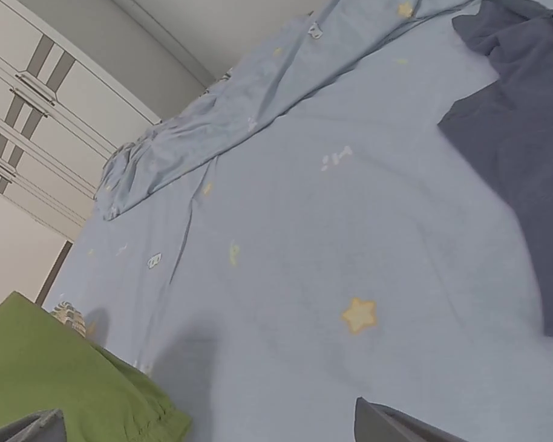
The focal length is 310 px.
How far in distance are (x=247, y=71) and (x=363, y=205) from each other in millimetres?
587

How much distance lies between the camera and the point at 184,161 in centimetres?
81.1

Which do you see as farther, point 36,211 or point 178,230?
point 36,211

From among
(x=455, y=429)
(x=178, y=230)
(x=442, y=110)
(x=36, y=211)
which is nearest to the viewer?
(x=455, y=429)

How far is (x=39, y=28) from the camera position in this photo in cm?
96.1

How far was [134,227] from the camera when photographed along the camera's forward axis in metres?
0.814

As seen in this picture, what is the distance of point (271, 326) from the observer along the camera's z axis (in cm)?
34.0

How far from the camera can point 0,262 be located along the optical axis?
251.2 cm

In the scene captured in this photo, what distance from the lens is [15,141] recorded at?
141.8 cm

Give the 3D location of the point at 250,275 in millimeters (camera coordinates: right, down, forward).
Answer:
(-34, 72, 415)

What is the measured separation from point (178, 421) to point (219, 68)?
1.752m

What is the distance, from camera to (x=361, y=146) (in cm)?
44.0

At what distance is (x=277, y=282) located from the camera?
1.243ft

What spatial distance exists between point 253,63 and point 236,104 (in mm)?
168

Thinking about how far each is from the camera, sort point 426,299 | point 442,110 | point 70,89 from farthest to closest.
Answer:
point 70,89, point 442,110, point 426,299

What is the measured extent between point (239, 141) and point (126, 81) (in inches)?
34.96

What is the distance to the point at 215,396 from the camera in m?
0.317

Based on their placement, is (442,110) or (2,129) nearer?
(442,110)

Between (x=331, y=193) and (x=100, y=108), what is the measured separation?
1330 mm

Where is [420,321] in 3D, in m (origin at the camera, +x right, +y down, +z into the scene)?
(0.125, 0.081, 0.255)

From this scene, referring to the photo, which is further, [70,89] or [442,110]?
[70,89]

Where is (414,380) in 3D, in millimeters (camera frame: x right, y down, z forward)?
(114, 120, 226)

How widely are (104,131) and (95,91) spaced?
23.0 centimetres
